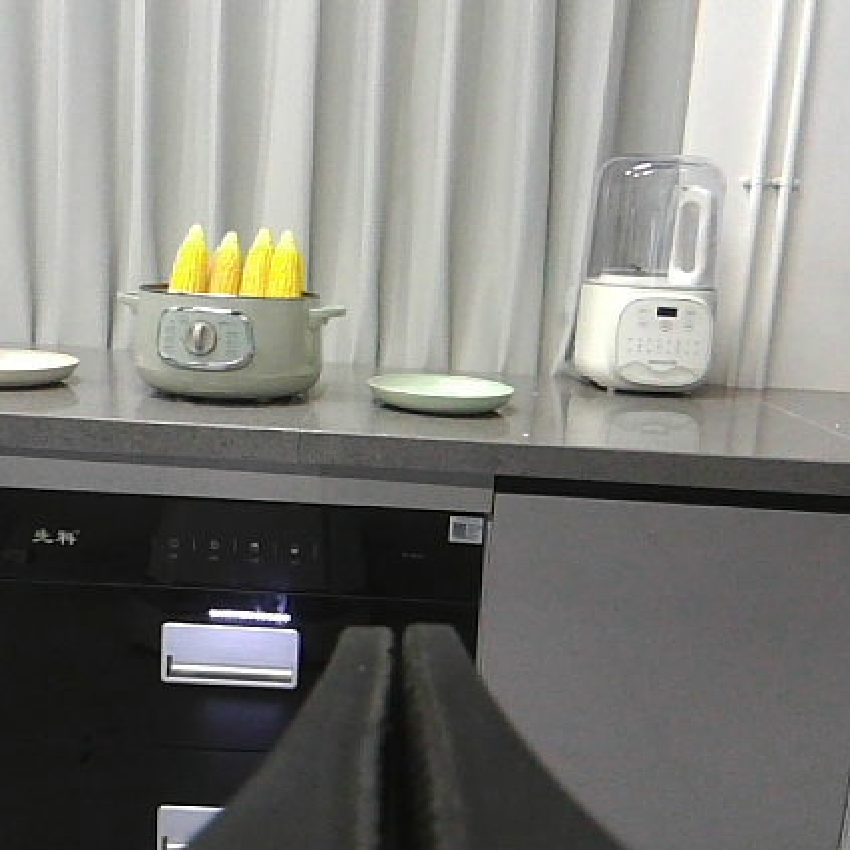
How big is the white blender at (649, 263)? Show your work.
Real span: about 36.3 cm
Edges: (638, 390), (660, 154)
Apparent span = sqrt((660 - 638)^2 + (390 - 154)^2) = 237 px
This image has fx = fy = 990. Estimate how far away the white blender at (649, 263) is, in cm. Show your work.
Distance from the camera = focal length * real span / apparent span = 990 * 36.3 / 237 = 151.6 cm
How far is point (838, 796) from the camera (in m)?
1.232
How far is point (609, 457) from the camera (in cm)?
112.7
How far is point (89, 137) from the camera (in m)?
1.670
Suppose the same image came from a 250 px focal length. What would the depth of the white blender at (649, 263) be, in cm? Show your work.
Distance from the camera = focal length * real span / apparent span = 250 * 36.3 / 237 = 38.3 cm
